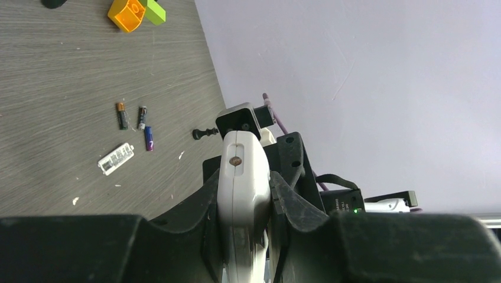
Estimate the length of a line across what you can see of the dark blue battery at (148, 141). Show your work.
Actual span: about 4.3 cm
Endpoints: (147, 126), (150, 150)
Apparent span = sqrt((150 - 147)^2 + (150 - 126)^2) = 24 px
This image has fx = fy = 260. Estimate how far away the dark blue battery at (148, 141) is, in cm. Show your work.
Depth = focal length * actual span / apparent span = 260 * 4.3 / 24 = 46.6 cm
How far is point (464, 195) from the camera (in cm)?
72.8
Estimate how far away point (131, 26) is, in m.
0.403
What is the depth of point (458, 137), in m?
0.676
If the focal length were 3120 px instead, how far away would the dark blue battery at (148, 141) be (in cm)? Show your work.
Depth = focal length * actual span / apparent span = 3120 * 4.3 / 24 = 559.0 cm
